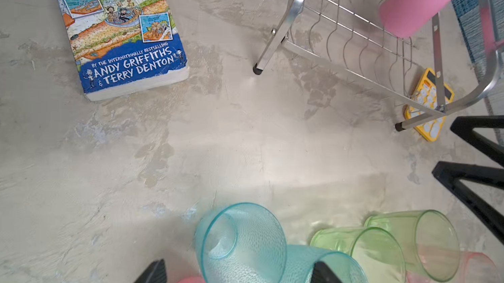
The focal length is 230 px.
Which appears later when sweeping across the photo from left to right, the book or the teal cup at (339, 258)? -> The teal cup.
Between the claim that the book is further left than the teal cup and the claim that the teal cup is further left than the book, which is mistaken, the second claim or the first claim? -> The second claim.
